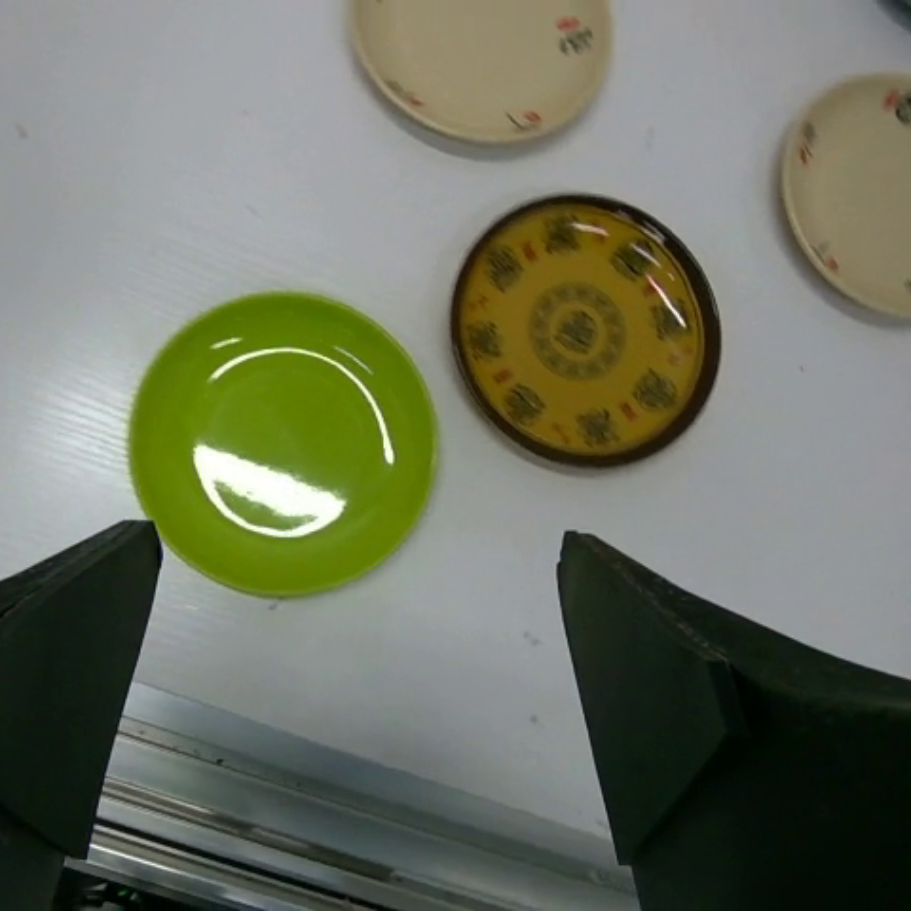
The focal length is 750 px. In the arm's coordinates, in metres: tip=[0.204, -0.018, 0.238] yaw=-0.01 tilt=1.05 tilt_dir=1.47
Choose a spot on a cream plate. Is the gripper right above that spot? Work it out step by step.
Cream plate: at (486, 71)
Spot straight below the gripper: (301, 569)
Offset right in the image ≈ 0.096 m
Offset up in the image ≈ 0.281 m
Image right, in the arm's axes = (cos(yaw), sin(yaw)) = (cos(-0.01), sin(-0.01)) = (1.000, -0.010)
Image up, in the arm's axes = (-sin(yaw), cos(yaw)) = (0.010, 1.000)
Move = offset right × image right + offset up × image up = 0.096 × (1.000, -0.010) + 0.281 × (0.010, 1.000) = (0.099, 0.280) m
Target = tip + move = (0.204, -0.018) + (0.099, 0.280) = (0.303, 0.262) m
Distance to move = √(0.099² + 0.280²) = 0.297 m
Lined up (within 0.02 m)? 0.297 ≥ 0.02, so no
